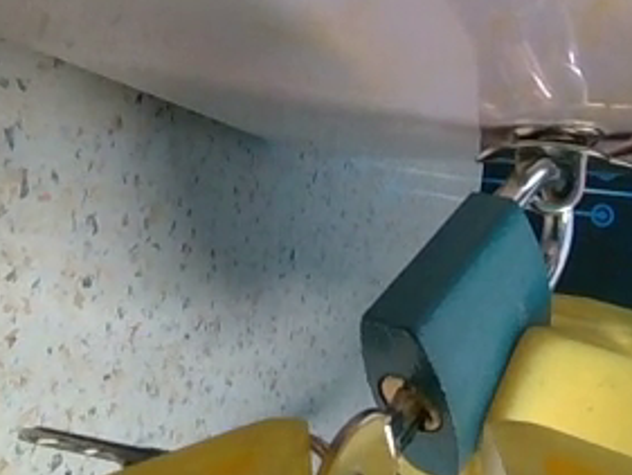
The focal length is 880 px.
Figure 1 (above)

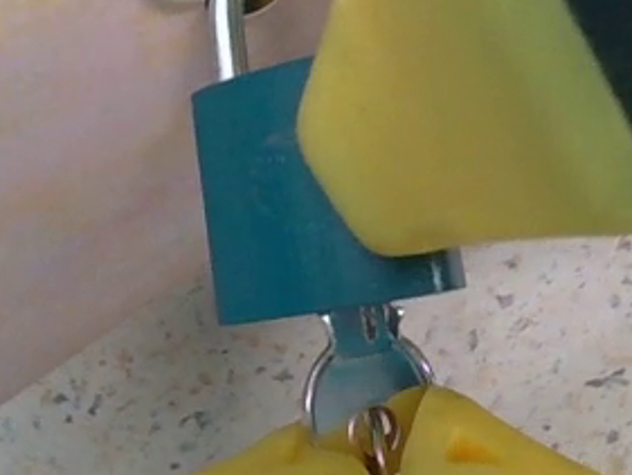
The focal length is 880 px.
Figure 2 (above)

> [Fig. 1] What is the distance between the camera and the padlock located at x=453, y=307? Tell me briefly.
Approximately 9.6 cm.
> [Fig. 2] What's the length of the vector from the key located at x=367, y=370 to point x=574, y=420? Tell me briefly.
Looks like 6.8 cm.
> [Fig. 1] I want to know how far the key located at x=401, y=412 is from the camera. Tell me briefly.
Roughly 9.9 cm from the viewpoint.
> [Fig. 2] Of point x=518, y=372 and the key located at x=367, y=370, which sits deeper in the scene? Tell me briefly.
I'd go with point x=518, y=372.
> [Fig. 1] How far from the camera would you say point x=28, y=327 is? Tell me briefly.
Maybe 15.1 cm.
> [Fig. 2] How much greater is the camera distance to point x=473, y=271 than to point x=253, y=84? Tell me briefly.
About 7.6 cm further away.
